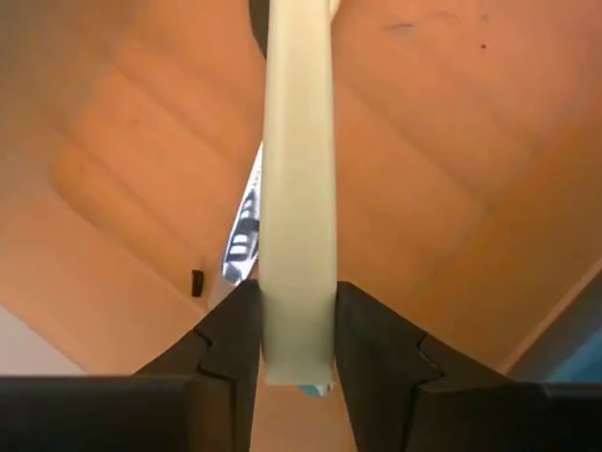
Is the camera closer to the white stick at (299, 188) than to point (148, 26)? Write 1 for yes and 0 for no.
1
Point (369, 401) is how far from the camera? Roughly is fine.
8 centimetres
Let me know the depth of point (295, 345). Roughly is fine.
10 centimetres
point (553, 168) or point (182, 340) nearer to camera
point (182, 340)
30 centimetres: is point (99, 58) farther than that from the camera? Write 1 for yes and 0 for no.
0
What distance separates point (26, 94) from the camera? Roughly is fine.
16 centimetres
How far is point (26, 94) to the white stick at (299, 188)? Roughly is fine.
13 centimetres
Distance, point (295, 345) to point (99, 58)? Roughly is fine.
15 centimetres
